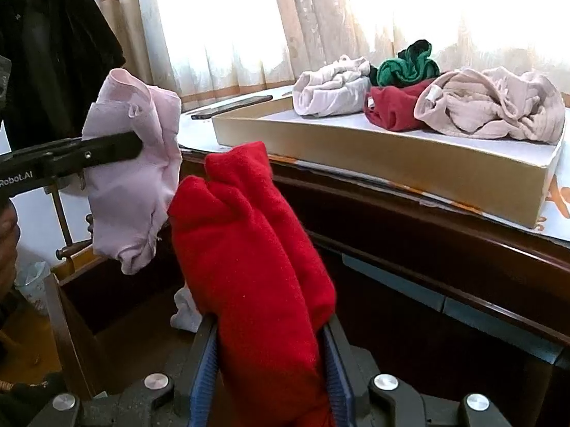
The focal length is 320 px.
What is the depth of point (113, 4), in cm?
113.1
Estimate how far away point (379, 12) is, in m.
0.547
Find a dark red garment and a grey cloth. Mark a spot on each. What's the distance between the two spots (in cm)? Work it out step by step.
Dark red garment: pixel (251, 265), depth ~ 10.6 cm
Grey cloth: pixel (496, 103), depth ~ 19.8 cm
Difference across the image ~ 23.5 cm
Depth difference = 19.8 - 10.6 = 9.2 cm
Straight-line distance = sqrt(difference across the image**2 + depth difference**2) = sqrt(23.5**2 + 9.2**2) = 25.2 cm
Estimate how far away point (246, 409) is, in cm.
10.1
